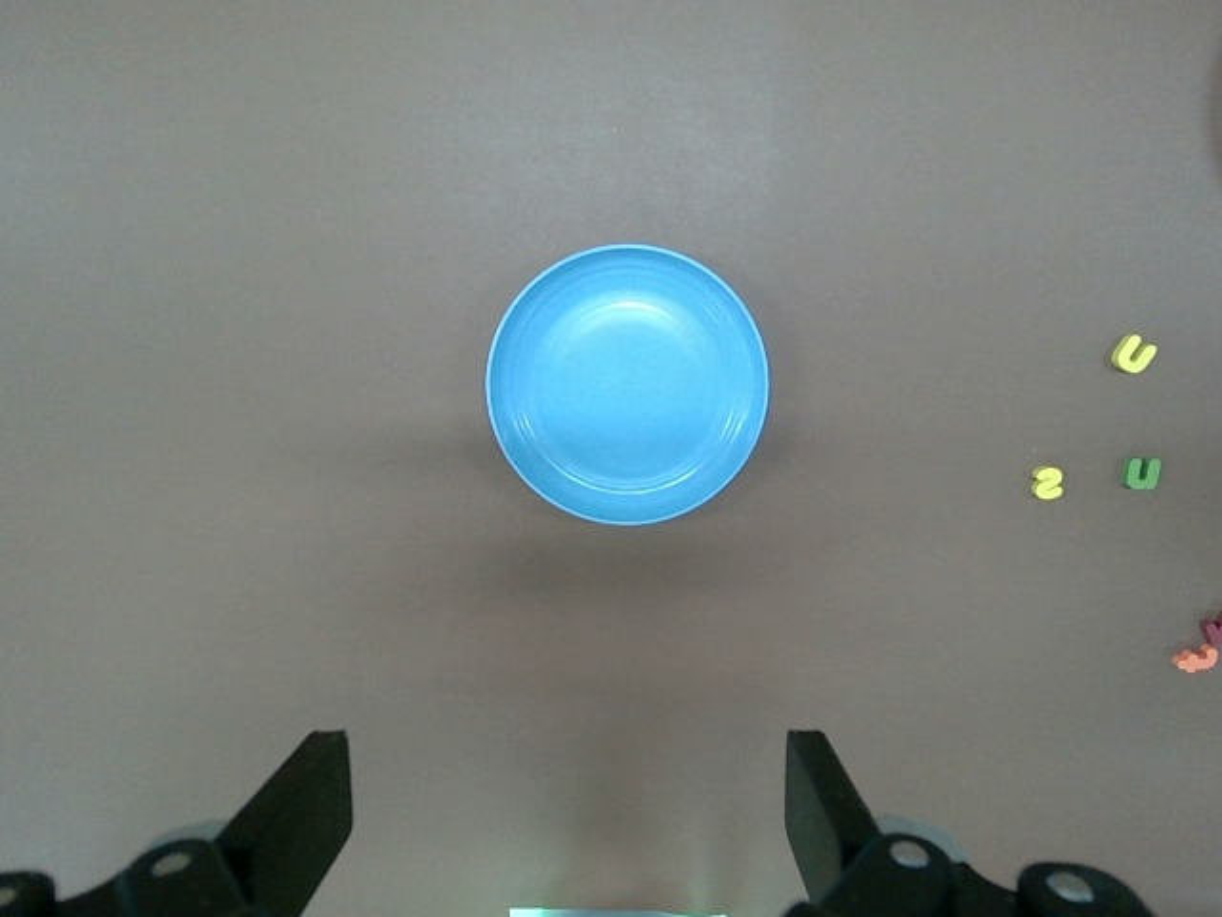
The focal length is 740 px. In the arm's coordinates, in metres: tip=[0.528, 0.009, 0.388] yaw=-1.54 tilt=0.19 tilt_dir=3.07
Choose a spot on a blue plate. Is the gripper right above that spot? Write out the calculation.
Blue plate: at (625, 362)
Spot straight below the gripper: (611, 406)
Error right in the image ~ 0.010 m
Error up in the image ~ 0.032 m
Image right, in the arm's axes = (cos(yaw), sin(yaw)) = (cos(-1.54), sin(-1.54)) = (0.031, -1.000)
Image up, in the arm's axes = (-sin(yaw), cos(yaw)) = (1.000, 0.031)
Move = error right * image right + error up * image up = 0.010 * (0.031, -1.000) + 0.032 * (1.000, 0.031) = (0.032, -0.009) m
Goal = tip + move = (0.528, 0.009) + (0.032, -0.009) = (0.560, 0.000) m
Length of the move = sqrt(0.032**2 + (-0.009)**2) = 0.033 m
Lined up (within 0.02 m)? 0.033 >= 0.02, so no
